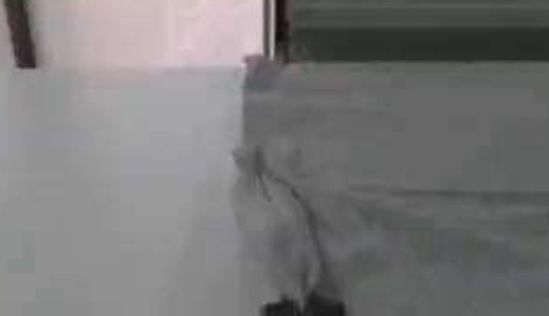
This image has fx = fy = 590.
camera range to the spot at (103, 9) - 5.3 ft
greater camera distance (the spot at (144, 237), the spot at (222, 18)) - the spot at (222, 18)
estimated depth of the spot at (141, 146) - 1.2 ft
